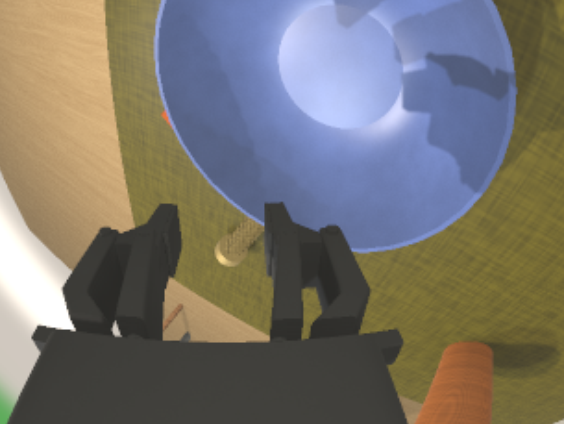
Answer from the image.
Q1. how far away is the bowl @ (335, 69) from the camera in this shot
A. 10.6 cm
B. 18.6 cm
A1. B.

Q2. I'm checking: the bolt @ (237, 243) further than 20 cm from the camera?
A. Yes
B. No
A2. A.

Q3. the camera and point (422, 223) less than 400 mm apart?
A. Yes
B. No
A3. A.

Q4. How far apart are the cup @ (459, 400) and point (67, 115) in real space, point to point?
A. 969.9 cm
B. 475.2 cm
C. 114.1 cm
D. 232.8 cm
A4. D.

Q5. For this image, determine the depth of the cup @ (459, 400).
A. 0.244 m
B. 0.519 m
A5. A.

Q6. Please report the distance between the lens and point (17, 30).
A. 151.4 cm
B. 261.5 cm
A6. A.

